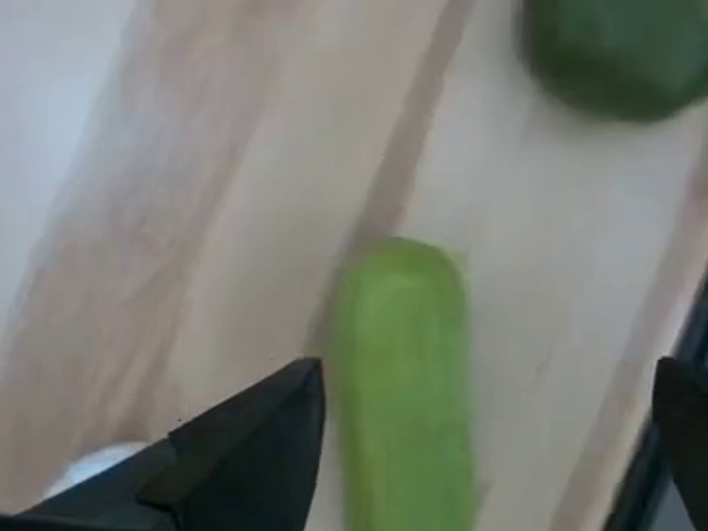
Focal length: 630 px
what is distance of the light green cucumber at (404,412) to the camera Approximately 19.1 centimetres.
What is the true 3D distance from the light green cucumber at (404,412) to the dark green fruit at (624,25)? Approximately 13.9 centimetres.
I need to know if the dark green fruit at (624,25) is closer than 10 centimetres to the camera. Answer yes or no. No.
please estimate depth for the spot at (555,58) Approximately 20.0 centimetres.
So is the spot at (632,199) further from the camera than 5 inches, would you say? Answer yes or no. Yes.
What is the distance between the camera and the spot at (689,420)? Approximately 8.7 centimetres.
